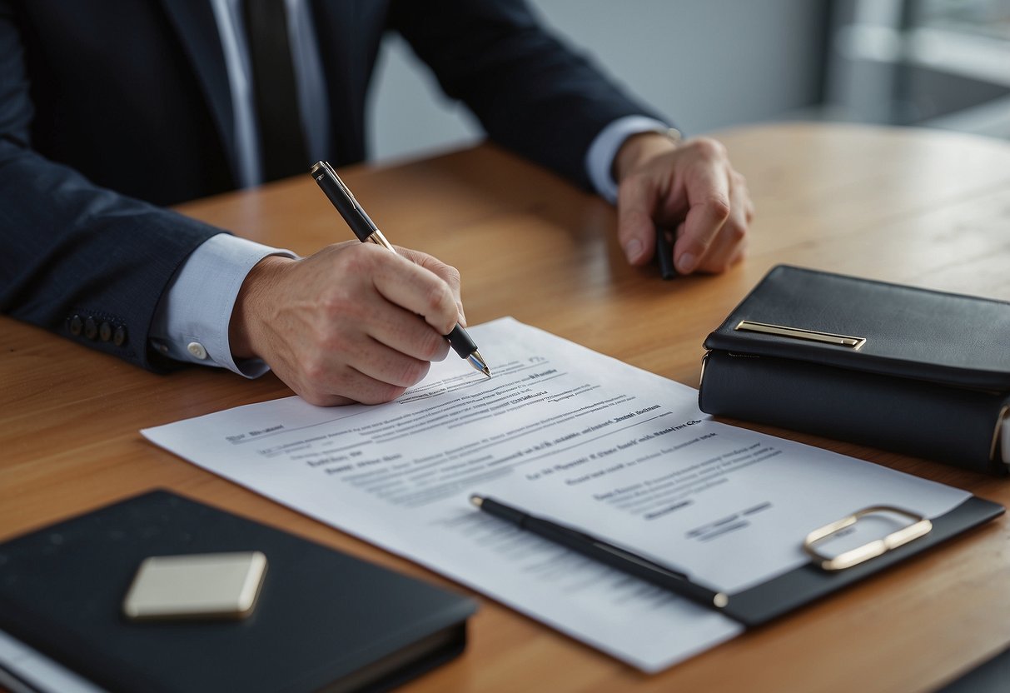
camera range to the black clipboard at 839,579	0.66 m
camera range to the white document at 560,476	0.73 m
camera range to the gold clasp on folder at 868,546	0.67 m
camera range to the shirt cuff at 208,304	0.86 m
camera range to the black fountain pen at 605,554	0.67 m
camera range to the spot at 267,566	0.64 m
